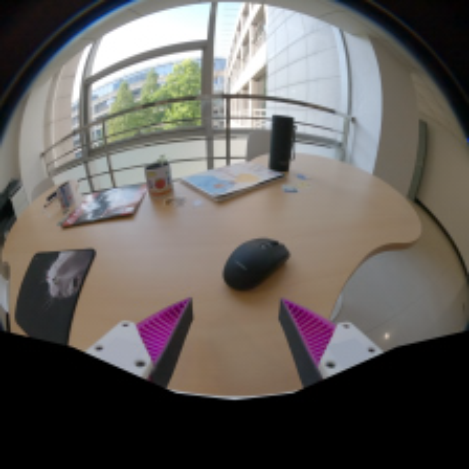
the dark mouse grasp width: 0.057 m.
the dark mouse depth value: 0.234 m.
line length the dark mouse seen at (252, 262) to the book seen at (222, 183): 0.321 m.
